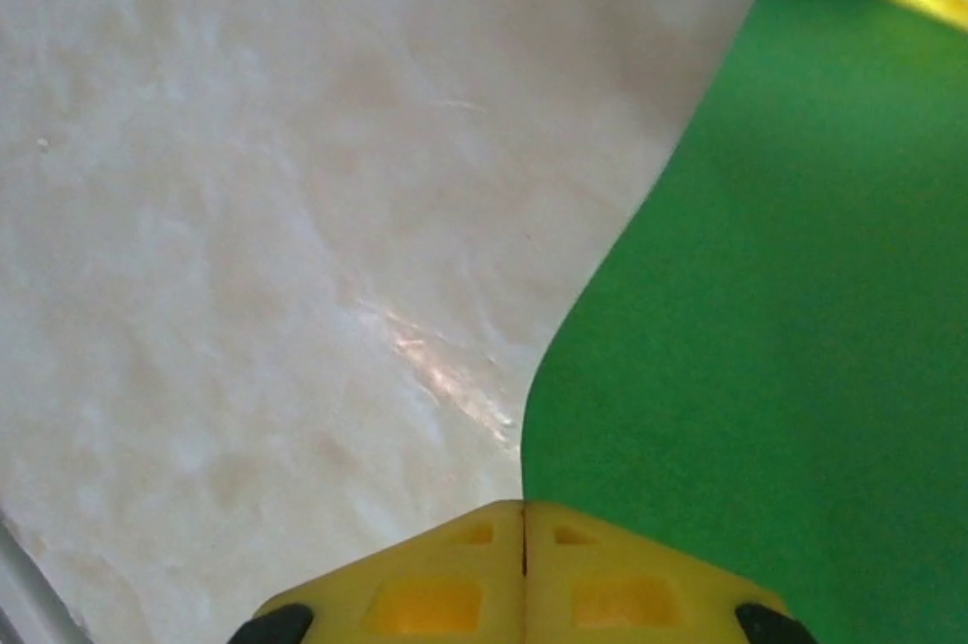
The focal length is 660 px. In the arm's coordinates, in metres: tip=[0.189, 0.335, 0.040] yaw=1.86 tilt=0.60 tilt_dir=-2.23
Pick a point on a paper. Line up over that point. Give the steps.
Paper: pixel (822, 314)
Where the gripper would land: (573, 492)
Offset right in the image ≈ 0.040 m
Offset up in the image ≈ 0.031 m
Image right, in the arm's axes = (cos(yaw), sin(yaw)) = (cos(1.86), sin(1.86)) = (-0.285, 0.958)
Image up, in the arm's axes = (-sin(yaw), cos(yaw)) = (-0.958, -0.285)
Move = offset right × image right + offset up × image up = 0.040 × (-0.285, 0.958) + 0.031 × (-0.958, -0.285) = (-0.041, 0.029) m
New position = tip + move = (0.189, 0.335) + (-0.041, 0.029) = (0.148, 0.364) m
Length of the move = √((-0.041)² + 0.029²) = 0.050 m
Lined up to begin with (within 0.02 m)? 0.050 ≥ 0.02, so no
